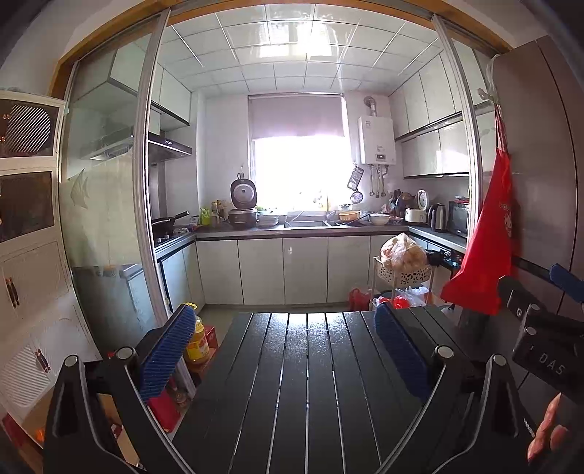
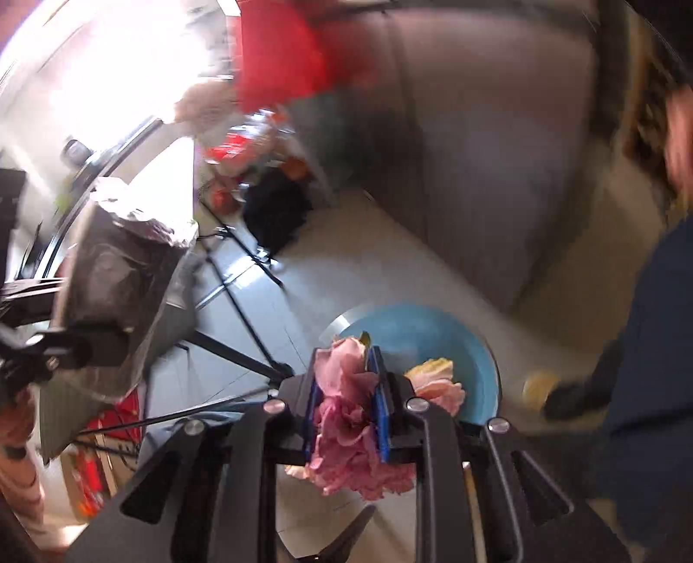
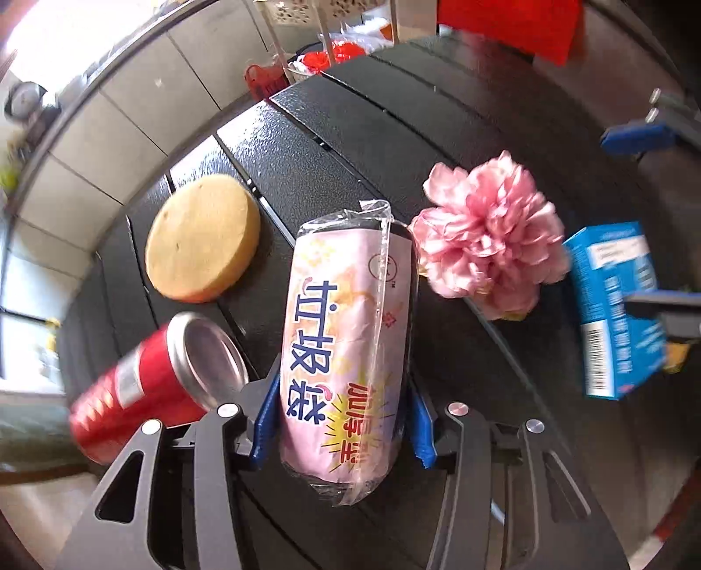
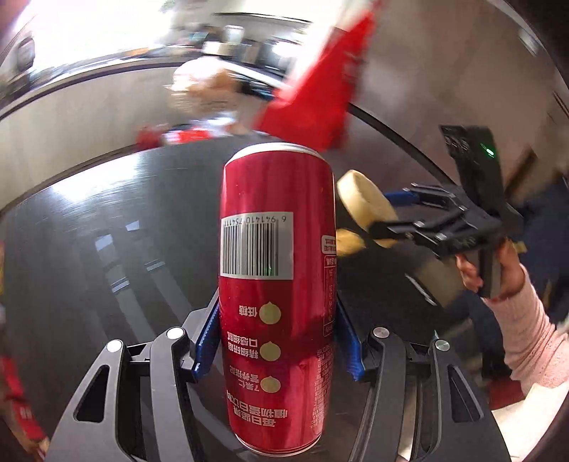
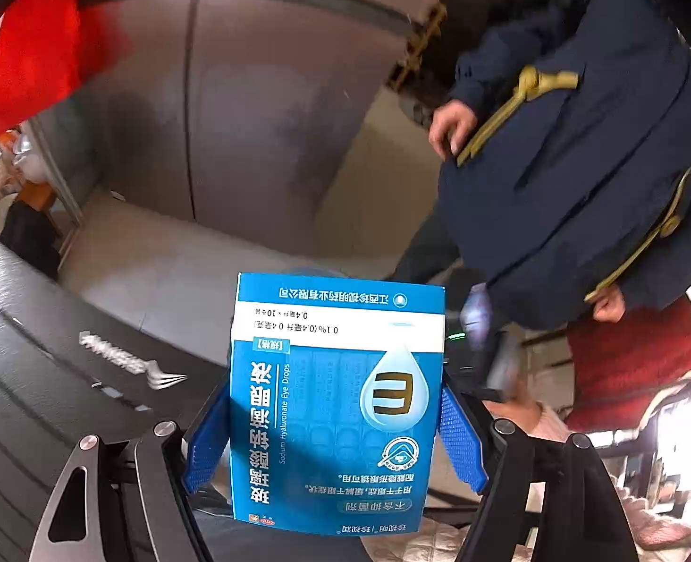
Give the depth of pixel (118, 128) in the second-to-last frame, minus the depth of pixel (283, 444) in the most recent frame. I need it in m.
1.15 m
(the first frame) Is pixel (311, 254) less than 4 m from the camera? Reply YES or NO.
YES
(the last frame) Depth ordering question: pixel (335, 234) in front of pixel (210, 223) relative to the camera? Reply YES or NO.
NO
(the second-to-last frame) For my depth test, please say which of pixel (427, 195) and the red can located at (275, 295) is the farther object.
Pixel (427, 195)
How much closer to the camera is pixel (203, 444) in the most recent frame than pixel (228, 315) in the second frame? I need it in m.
1.18 m
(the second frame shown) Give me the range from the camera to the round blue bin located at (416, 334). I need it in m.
0.38 m
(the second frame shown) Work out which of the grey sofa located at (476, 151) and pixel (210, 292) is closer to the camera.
The grey sofa located at (476, 151)
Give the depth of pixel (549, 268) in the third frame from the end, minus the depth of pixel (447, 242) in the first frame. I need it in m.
-1.23 m
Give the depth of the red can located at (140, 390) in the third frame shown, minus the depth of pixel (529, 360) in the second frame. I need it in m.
-0.61 m
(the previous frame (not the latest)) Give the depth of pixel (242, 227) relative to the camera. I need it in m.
0.09 m
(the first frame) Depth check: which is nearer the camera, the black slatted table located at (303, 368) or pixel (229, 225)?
The black slatted table located at (303, 368)
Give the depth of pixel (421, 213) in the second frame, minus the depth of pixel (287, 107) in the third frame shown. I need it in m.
0.69 m
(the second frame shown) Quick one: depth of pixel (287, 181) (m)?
1.20 m
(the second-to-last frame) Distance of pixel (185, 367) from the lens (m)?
0.07 m
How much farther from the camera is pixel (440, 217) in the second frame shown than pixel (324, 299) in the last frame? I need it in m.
0.73 m
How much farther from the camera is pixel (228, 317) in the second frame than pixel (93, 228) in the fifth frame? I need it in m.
0.38 m
